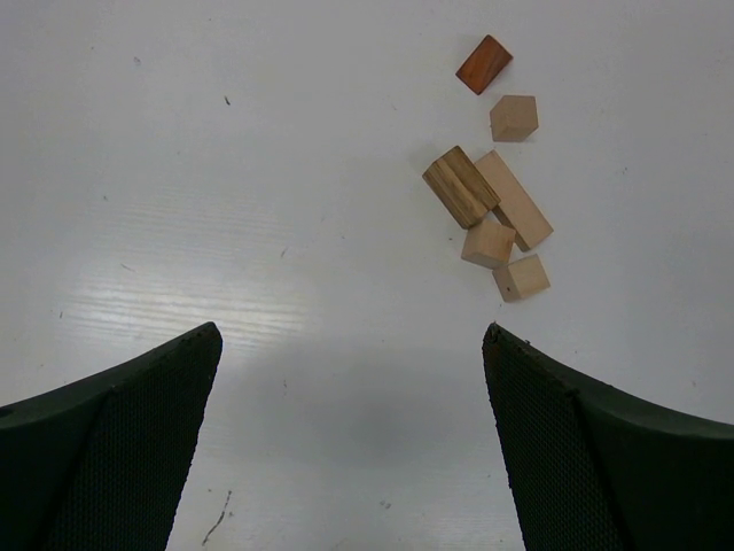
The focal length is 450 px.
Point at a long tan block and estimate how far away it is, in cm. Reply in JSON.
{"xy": [516, 211], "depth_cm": 38.8}
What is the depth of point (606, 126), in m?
0.436
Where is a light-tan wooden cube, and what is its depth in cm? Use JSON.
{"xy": [513, 117], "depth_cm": 38.5}
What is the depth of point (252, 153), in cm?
36.6
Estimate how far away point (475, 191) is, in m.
0.367
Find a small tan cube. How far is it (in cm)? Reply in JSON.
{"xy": [487, 246], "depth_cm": 36.2}
